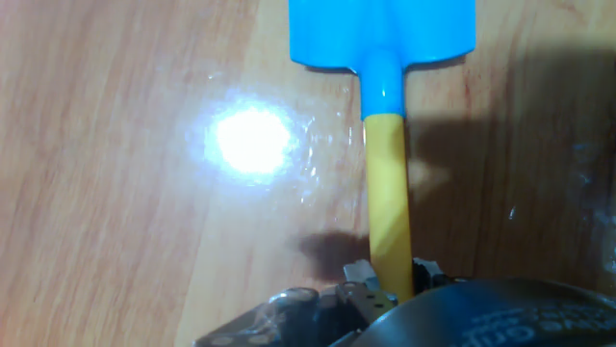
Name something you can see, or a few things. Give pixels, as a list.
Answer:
- blade (382, 33)

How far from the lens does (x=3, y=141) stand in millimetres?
262

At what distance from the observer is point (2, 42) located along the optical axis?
0.260m
